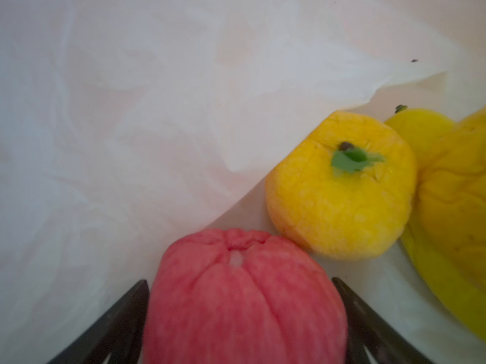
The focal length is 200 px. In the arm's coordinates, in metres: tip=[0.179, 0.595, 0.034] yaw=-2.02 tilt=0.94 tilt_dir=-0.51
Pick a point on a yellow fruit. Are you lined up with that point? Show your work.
Yellow fruit: pixel (343, 213)
Going straight down, the gripper lands at: (232, 288)
Gap right in the picture ≈ 0.046 m
Gap up in the picture ≈ 0.028 m
Picture right, in the arm's axes = (cos(yaw), sin(yaw)) = (cos(-2.02), sin(-2.02)) = (-0.434, -0.901)
Picture up, in the arm's axes = (-sin(yaw), cos(yaw)) = (0.901, -0.434)
Move = gap right × picture right + gap up × picture up = 0.046 × (-0.434, -0.901) + 0.028 × (0.901, -0.434) = (0.005, -0.054) m
Goal = tip + move = (0.179, 0.595) + (0.005, -0.054) = (0.184, 0.541) m
Length of the move = √(0.005² + (-0.054)²) = 0.054 m
Lined up (within 0.02 m)? 0.054 ≥ 0.02, so no
